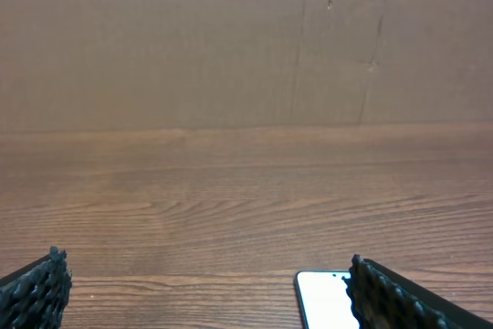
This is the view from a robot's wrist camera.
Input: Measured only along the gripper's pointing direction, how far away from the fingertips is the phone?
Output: ~13.1 centimeters
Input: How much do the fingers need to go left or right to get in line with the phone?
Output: right 10.5 centimeters
